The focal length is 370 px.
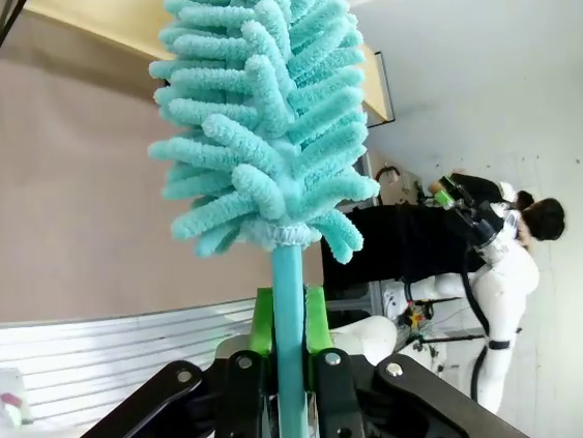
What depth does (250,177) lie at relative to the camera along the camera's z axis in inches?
3.90

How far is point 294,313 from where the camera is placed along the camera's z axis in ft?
0.380

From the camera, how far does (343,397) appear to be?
0.287ft

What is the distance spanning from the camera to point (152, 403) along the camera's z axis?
8.4 cm

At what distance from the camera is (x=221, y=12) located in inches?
4.06

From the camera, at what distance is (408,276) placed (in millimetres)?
1570

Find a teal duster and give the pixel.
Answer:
(263, 110)

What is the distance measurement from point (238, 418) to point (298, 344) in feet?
0.124

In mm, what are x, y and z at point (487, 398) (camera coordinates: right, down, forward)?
(479, 436, 756)

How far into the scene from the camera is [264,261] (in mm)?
914

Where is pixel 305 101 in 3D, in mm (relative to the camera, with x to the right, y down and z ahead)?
(4, -35, 108)

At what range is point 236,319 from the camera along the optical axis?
79.4 cm

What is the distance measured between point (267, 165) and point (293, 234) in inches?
0.86
